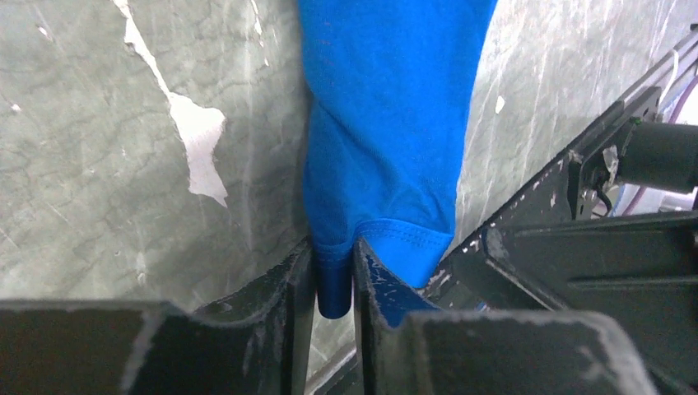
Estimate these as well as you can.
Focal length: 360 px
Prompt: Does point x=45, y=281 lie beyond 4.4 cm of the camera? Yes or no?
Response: yes

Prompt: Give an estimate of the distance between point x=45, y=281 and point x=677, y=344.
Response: 20.2 cm

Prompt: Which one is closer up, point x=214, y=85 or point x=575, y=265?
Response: point x=214, y=85

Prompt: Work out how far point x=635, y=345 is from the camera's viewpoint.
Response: 12.4 cm

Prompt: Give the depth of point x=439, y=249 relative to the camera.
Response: 17.1 cm

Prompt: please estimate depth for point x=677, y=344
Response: 12.2 cm

